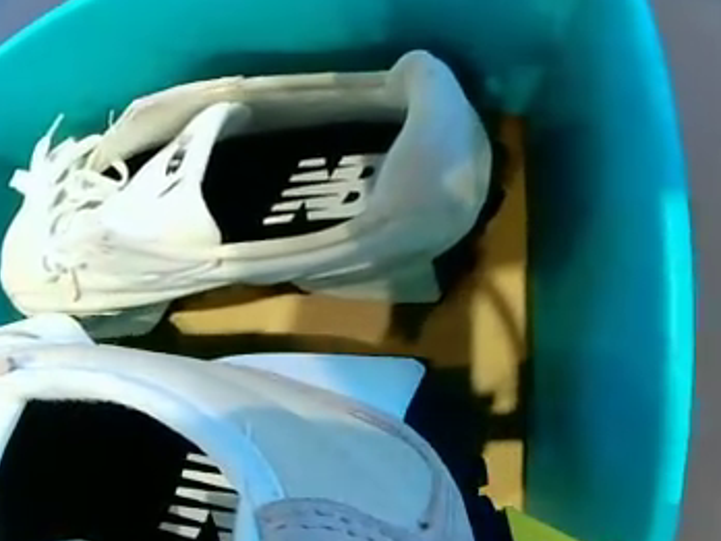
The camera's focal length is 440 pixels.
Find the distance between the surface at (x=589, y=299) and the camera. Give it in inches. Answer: ~5 inches.
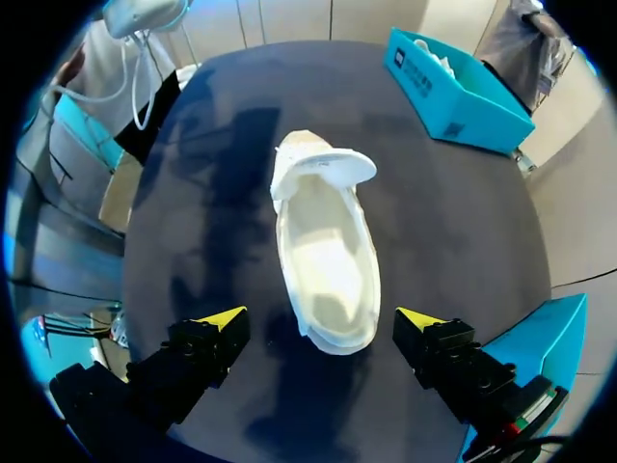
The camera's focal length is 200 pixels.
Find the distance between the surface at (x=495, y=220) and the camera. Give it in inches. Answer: ~11 inches.
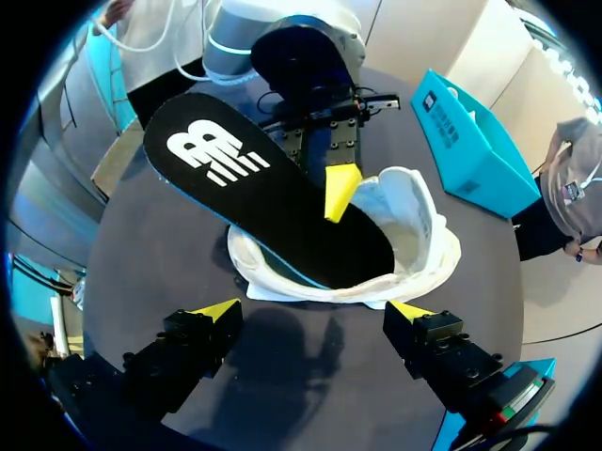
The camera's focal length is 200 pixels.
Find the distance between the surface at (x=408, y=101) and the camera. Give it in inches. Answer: ~19 inches.
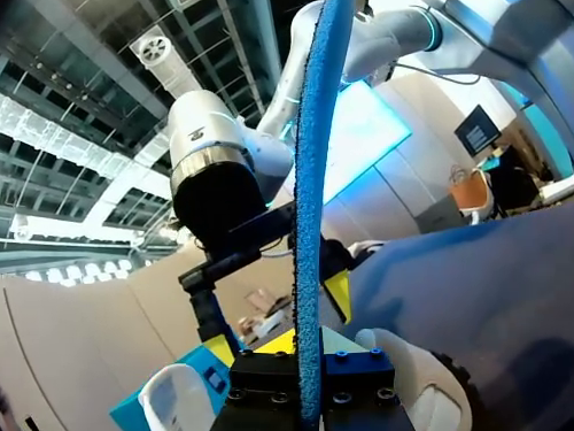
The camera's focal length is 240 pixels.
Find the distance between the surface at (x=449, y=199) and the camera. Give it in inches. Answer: ~48 inches.
